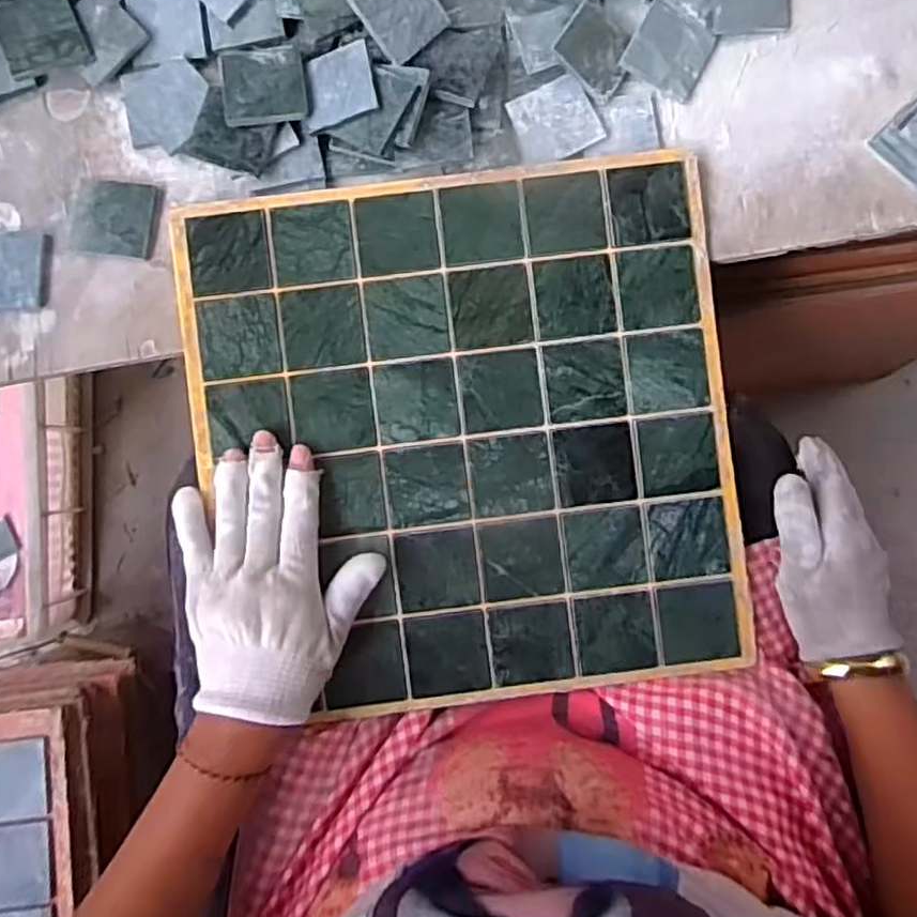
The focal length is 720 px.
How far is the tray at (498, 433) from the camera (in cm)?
44.6
